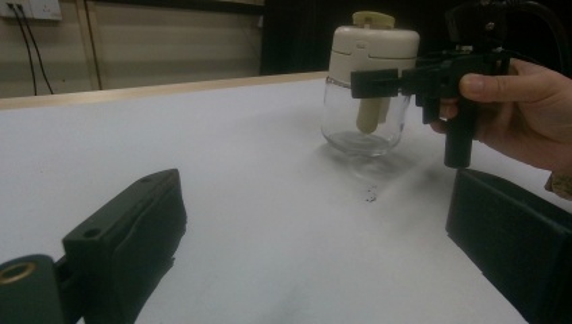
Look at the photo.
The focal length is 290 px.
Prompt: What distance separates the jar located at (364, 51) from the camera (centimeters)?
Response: 25.2 cm

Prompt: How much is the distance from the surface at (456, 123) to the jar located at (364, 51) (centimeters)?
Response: 10.7 cm

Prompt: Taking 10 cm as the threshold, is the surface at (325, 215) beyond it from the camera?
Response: yes

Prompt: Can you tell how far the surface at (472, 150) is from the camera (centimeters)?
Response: 40.2 cm

